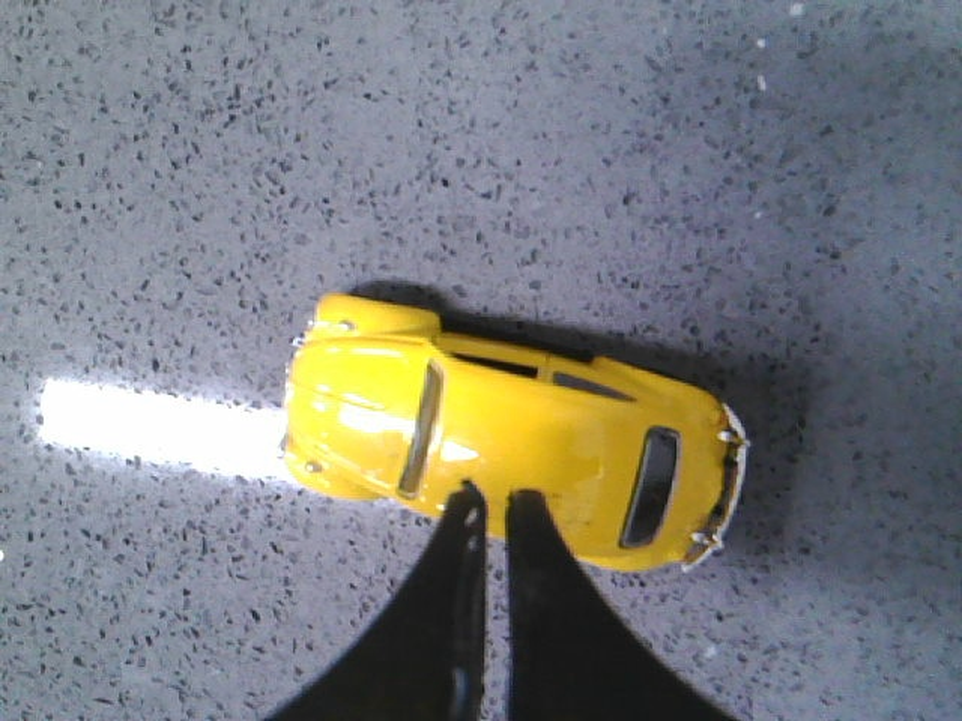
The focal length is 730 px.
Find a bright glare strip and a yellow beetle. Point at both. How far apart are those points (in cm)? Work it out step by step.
Bright glare strip: pixel (152, 421), depth ≈ 19.2 cm
Yellow beetle: pixel (511, 443), depth ≈ 14.7 cm
Offset across the image ≈ 9.2 cm
Depth offset = 19.2 - 14.7 = 4.5 cm
Distance = √(offset across the image² + depth offset²) = √(9.2² + 4.5²) = 10.2 cm
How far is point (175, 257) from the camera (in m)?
0.19
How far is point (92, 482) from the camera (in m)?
0.19
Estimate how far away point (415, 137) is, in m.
0.18
